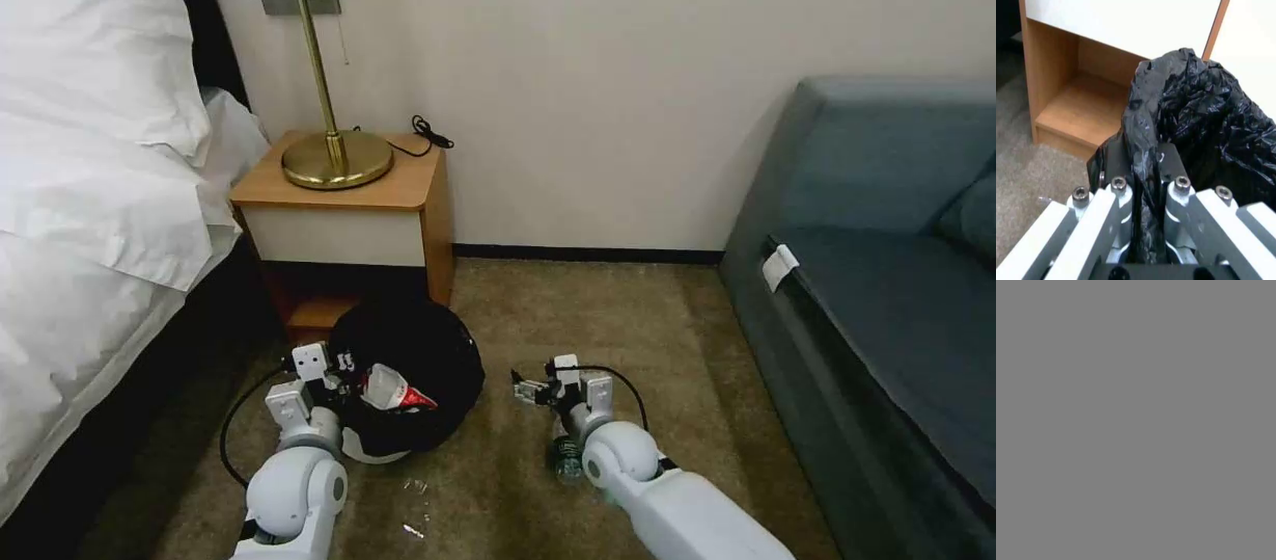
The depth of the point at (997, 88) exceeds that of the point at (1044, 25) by 21 cm.
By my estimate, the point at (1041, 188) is 46 cm from the camera.
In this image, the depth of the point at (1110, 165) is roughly 10 cm.
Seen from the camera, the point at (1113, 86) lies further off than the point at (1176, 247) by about 62 cm.
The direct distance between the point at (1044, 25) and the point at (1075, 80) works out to 24 cm.
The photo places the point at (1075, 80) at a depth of 68 cm.
